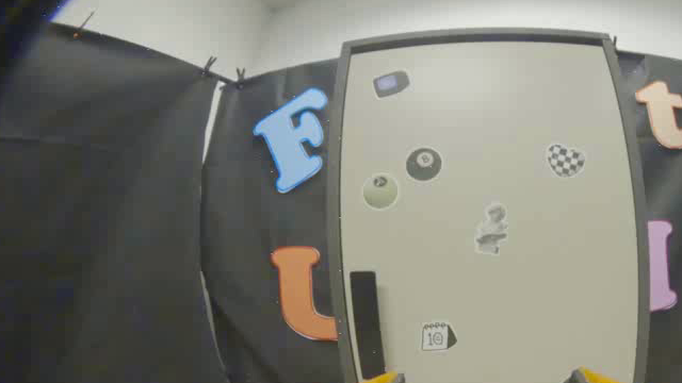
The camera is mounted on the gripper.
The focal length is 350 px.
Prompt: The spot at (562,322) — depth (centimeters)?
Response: 29.0 cm.

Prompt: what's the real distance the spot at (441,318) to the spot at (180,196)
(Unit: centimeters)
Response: 97.6 cm.

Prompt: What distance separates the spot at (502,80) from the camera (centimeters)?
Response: 37.4 cm.

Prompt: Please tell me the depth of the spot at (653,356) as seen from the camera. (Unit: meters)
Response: 0.545 m.

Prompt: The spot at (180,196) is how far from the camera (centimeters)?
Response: 106.6 cm.

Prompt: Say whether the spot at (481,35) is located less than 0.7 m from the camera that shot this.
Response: Yes.

